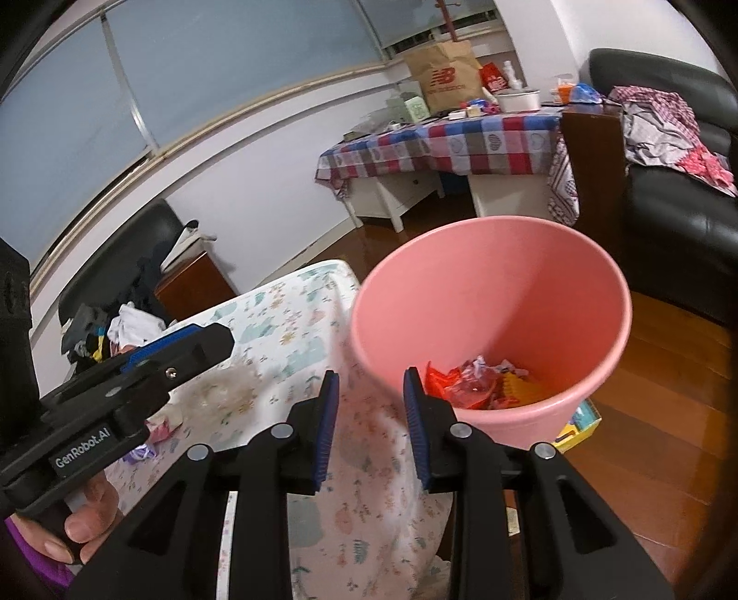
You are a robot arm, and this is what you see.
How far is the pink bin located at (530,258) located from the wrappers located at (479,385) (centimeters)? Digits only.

16.7

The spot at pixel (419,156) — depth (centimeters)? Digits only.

102.6

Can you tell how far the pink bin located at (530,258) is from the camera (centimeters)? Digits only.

26.6

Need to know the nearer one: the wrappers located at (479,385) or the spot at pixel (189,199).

wrappers located at (479,385)

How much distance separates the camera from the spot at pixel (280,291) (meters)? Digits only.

0.402

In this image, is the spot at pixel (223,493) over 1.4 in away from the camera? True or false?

true

